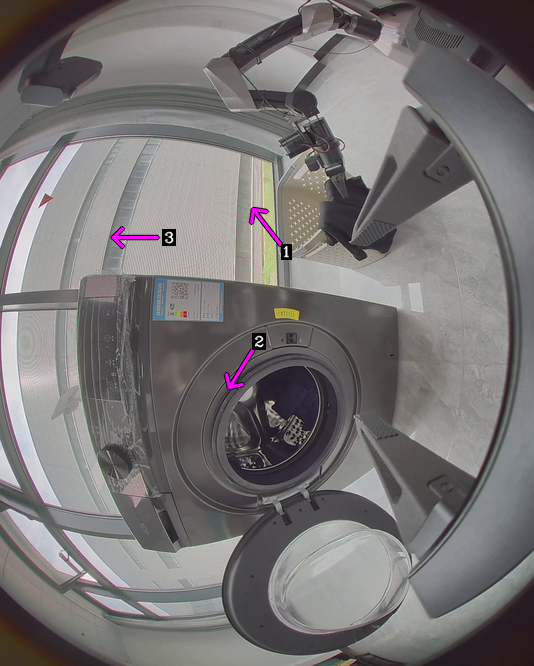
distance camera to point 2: 12 in
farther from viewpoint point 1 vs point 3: point 1
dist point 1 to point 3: 40 in
